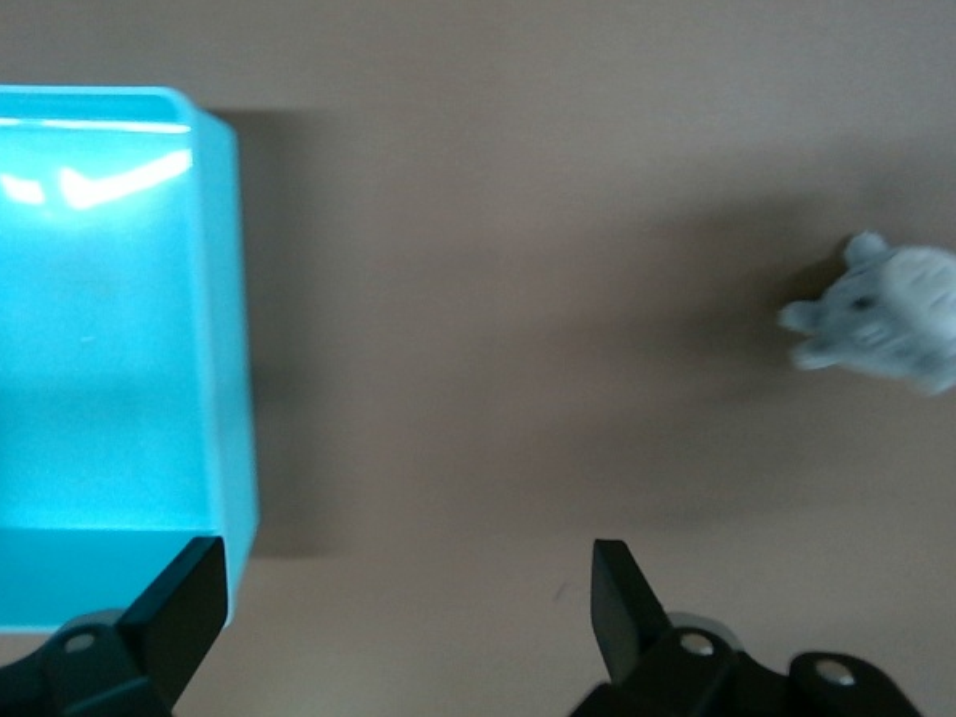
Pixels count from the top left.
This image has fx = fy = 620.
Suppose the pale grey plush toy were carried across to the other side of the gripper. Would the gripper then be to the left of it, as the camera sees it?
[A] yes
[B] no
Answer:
B
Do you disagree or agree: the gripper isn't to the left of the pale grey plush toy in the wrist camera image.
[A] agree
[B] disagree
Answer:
B
